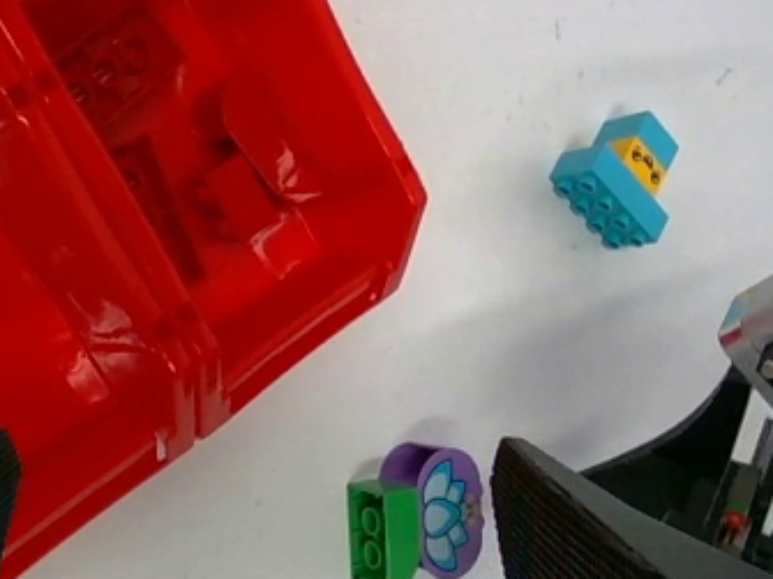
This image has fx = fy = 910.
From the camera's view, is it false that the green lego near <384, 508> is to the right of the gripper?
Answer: no
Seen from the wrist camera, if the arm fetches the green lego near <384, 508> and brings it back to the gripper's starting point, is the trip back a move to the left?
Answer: yes
